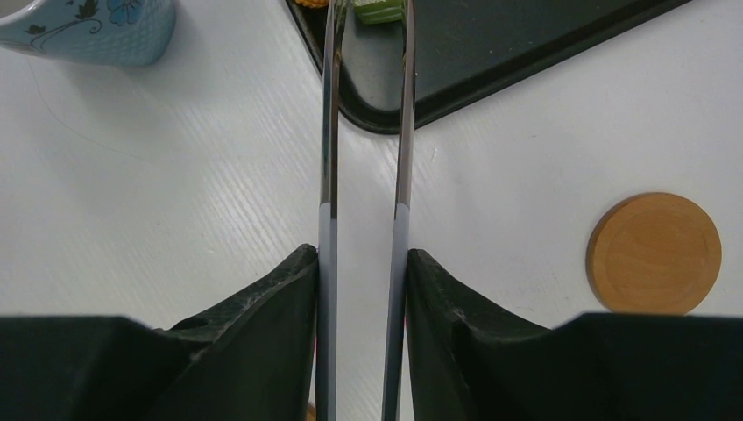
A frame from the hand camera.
If the blue cup located at 112,32 slid sideways at a constant speed, which way, left or right, would get it out of the photo later?
right
Should a centred tool travel away from or towards the left side of the frame to grab the blue cup located at 112,32?
towards
